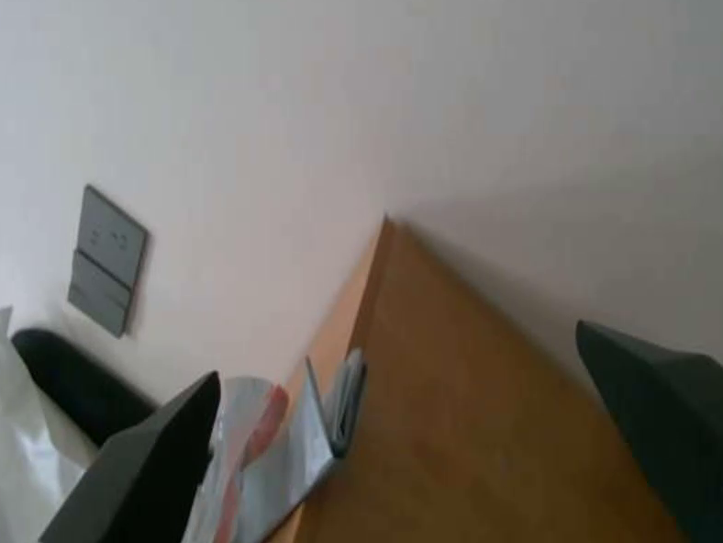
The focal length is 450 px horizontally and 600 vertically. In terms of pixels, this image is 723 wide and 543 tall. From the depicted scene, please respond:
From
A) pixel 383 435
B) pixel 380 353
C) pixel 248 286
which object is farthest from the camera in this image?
pixel 248 286

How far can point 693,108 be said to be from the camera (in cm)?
37.5

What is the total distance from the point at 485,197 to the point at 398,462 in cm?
23.2

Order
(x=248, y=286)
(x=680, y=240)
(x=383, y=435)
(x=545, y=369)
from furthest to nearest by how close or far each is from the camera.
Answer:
(x=248, y=286), (x=545, y=369), (x=680, y=240), (x=383, y=435)

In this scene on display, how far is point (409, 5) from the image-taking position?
1.302ft

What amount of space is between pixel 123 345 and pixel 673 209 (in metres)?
0.727

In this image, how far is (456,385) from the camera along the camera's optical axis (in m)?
0.396

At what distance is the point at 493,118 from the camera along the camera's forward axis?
0.419m

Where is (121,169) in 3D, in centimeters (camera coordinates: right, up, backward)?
(-29.4, 9.3, -55.3)

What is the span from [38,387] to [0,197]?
224 millimetres

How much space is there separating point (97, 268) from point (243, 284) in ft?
0.730

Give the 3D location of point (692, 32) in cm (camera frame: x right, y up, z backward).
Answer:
(26.4, 14.2, -35.3)

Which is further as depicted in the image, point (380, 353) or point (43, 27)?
point (43, 27)

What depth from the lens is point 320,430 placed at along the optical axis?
25.5 centimetres

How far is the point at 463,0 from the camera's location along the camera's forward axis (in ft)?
1.262

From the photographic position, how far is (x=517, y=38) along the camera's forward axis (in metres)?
0.386

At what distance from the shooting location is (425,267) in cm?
46.7

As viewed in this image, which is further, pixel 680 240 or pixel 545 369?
pixel 545 369

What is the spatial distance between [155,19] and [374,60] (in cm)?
22.9

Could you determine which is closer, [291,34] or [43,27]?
[291,34]

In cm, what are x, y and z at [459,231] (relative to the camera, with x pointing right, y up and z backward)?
(10.4, 3.1, -47.6)

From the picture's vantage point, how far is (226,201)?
53.5cm

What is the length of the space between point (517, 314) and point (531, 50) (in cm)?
21.5
